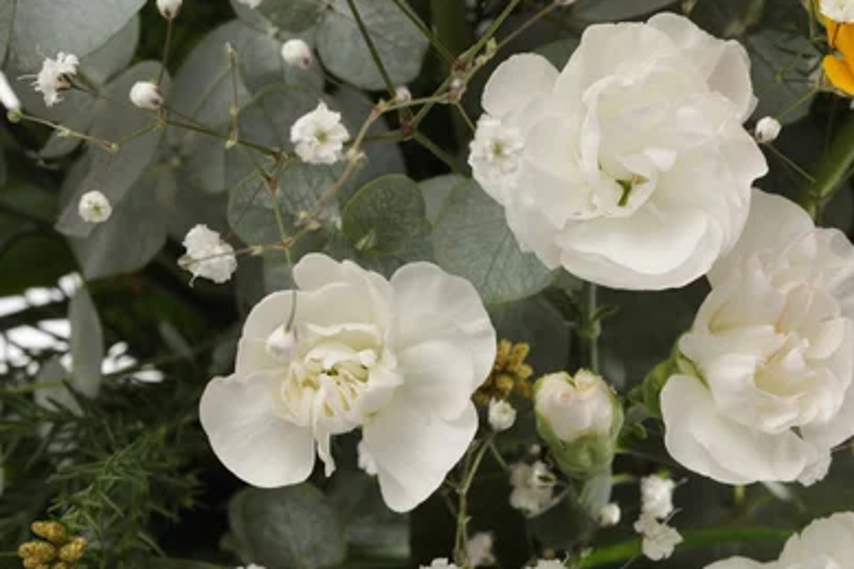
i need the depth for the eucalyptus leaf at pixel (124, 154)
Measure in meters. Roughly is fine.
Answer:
The depth is 0.48m.
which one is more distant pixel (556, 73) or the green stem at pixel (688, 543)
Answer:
My answer is the green stem at pixel (688, 543).
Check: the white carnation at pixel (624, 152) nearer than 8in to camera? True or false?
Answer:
False.
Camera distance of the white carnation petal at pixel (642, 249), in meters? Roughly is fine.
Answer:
That's 0.41m.
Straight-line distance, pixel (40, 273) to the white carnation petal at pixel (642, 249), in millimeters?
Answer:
approx 217mm
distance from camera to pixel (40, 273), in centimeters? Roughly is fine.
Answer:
I'd say 56cm.
